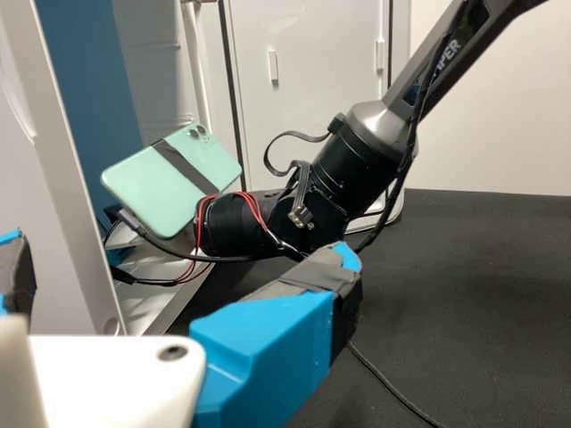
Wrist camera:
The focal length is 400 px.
range to the surface at column 76, row 265: 28.3 cm
measured depth of the surface at column 566, row 250: 47.9 cm
measured depth of the surface at column 473, row 322: 37.7 cm
